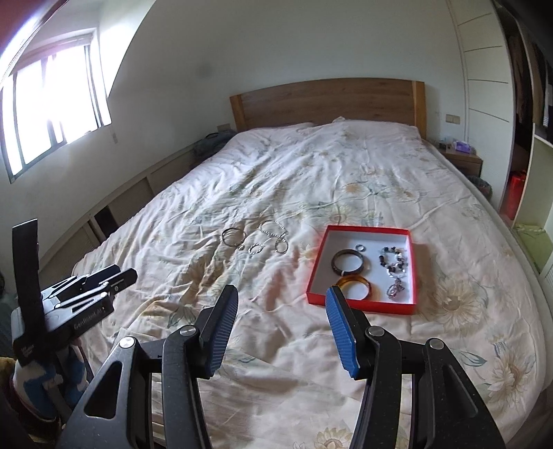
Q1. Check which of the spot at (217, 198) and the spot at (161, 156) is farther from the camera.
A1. spot at (161, 156)

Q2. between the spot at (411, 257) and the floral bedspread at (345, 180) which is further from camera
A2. floral bedspread at (345, 180)

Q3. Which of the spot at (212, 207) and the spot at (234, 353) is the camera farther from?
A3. spot at (212, 207)

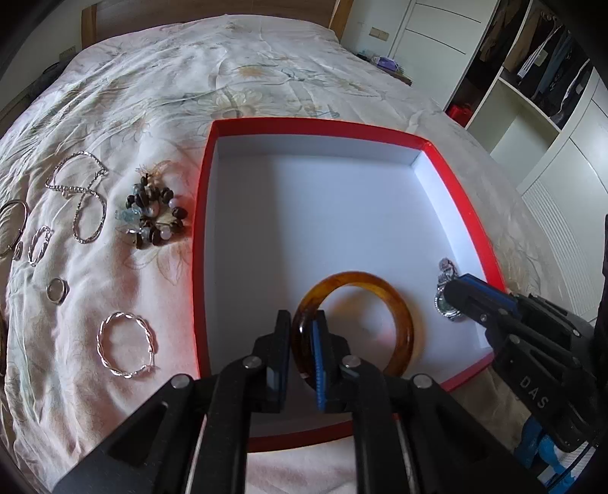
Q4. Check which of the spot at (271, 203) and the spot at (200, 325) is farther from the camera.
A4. spot at (271, 203)

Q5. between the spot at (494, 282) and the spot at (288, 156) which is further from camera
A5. spot at (288, 156)

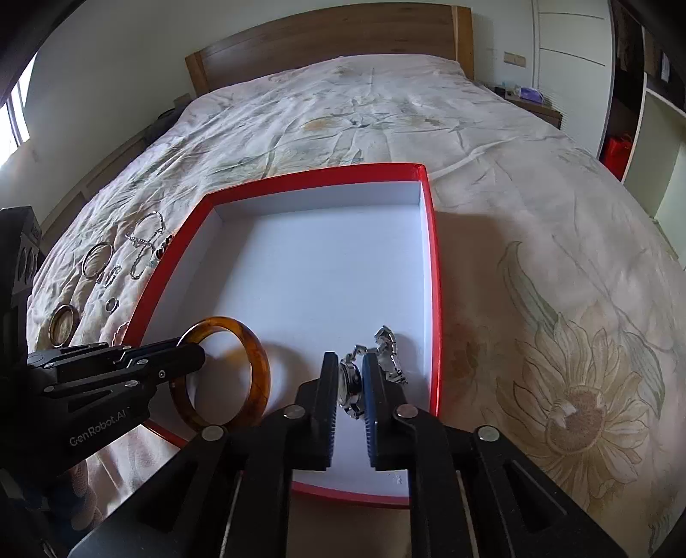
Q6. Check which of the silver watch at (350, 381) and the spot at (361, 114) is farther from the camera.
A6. spot at (361, 114)

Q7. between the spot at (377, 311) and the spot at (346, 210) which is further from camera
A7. spot at (346, 210)

